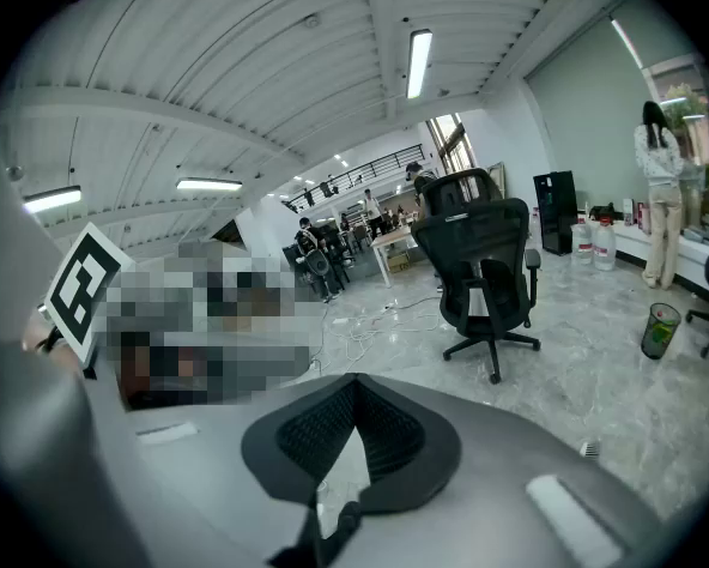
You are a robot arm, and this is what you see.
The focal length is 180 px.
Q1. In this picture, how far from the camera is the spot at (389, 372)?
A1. 1.321m

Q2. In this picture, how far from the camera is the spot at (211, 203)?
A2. 3.076m

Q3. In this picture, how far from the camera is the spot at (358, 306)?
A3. 2.705m

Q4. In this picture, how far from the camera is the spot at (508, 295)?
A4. 0.713m

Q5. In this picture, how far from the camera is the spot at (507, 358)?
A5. 0.932m

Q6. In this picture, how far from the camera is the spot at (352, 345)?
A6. 1.840m

